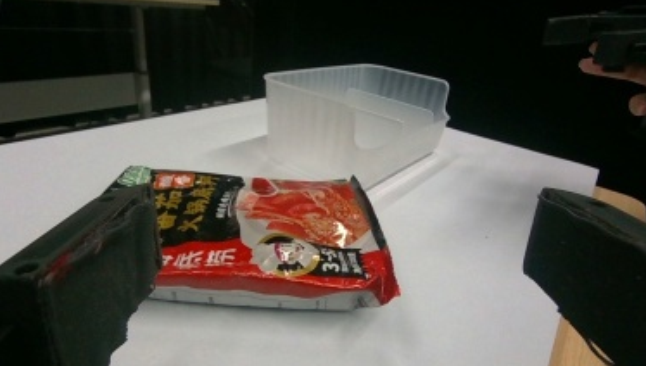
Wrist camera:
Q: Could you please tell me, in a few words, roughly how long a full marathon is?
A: About 42.2 kilometres
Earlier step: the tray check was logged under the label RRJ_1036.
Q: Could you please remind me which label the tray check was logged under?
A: The tray check was logged under the label RRJ_1036.
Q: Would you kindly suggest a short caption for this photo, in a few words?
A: Food packet beside a plastic bin
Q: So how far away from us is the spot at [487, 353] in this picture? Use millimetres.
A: 221
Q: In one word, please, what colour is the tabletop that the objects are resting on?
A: White
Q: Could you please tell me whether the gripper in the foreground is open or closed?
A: The gripper is open.
